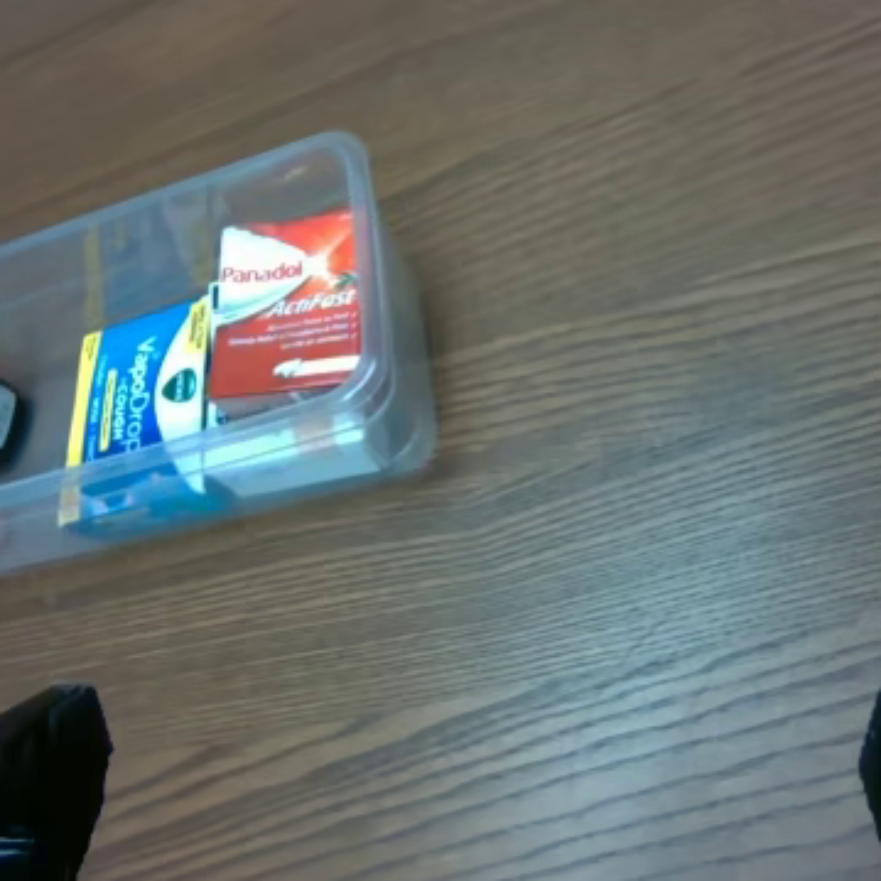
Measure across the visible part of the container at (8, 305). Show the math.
True size ≈ 15.5 cm
Opposite edges: (17, 238), (119, 543)
Size in the image = √((119 − 17)² + (543 − 238)²) = 322 px
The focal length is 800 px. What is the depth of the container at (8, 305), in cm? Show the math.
Distance from the camera = focal length × true size ÷ size in the image = 800 × 15.5 ÷ 322 = 38.5 cm
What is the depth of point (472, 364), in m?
0.393
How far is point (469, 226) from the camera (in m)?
0.425
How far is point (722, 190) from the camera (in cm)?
38.7
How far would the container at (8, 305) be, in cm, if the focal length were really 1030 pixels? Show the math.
Distance from the camera = focal length × true size ÷ size in the image = 1030 × 15.5 ÷ 322 = 49.6 cm
